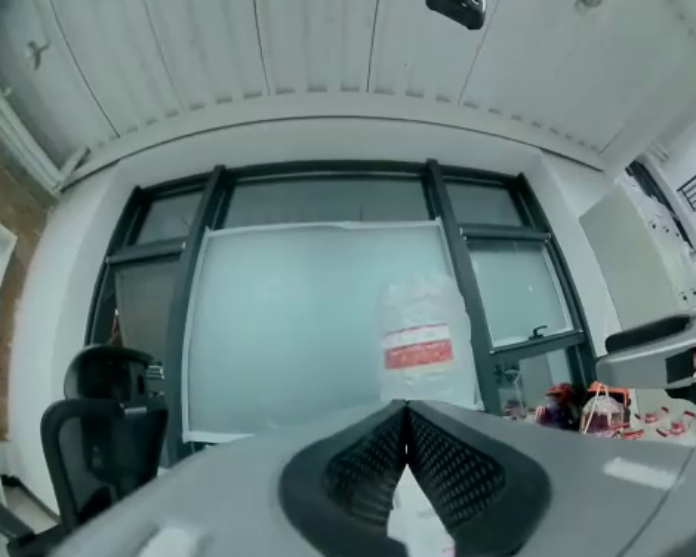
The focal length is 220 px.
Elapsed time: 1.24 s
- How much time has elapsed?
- The elapsed time is 1.24 s.
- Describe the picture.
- A wide-angle view past two dark gripper fingers shows a clear plastic bag with a red and white label in front of a dark-framed, covered window, with an office chair at the left and colourful items at the right.
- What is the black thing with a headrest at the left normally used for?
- Sitting on
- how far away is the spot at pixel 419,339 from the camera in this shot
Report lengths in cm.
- 51 centimetres
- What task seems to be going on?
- A gripper seems to be handling a clear plastic bag with a red and white label.
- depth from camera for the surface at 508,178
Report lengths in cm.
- 163 centimetres
